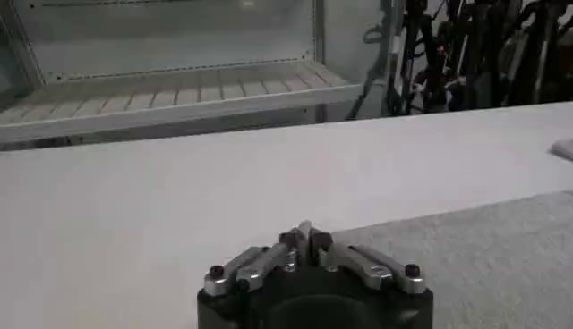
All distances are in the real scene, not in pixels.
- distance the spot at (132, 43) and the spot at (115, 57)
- 68 mm
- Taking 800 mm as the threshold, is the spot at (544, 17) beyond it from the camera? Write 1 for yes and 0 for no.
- 1
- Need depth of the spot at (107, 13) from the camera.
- 879 mm
